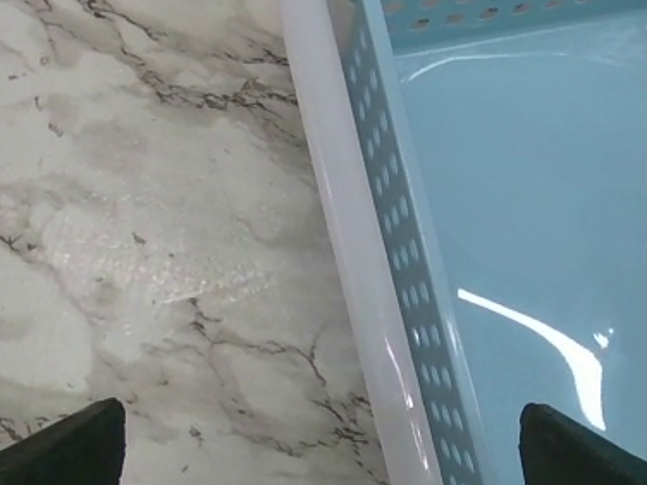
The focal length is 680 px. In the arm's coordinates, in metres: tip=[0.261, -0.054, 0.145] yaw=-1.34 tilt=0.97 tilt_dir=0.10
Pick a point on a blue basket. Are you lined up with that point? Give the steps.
Blue basket: at (627, 119)
Where the gripper would land if lowered vertically: (272, 403)
Gap right in the picture ≈ 0.159 m
Gap up in the picture ≈ 0.130 m
Picture right, in the arm's axes = (cos(yaw), sin(yaw)) = (cos(-1.34), sin(-1.34)) = (0.229, -0.973)
Picture up, in the arm's axes = (-sin(yaw), cos(yaw)) = (0.973, 0.229)
Move = gap right × picture right + gap up × picture up = 0.159 × (0.229, -0.973) + 0.130 × (0.973, 0.229) = (0.163, -0.125) m
Target = tip + move = (0.261, -0.054) + (0.163, -0.125) = (0.424, -0.179) m
Length of the move = √(0.163² + (-0.125)²) = 0.205 m
Lined up (within 0.02 m)? 0.205 ≥ 0.02, so no
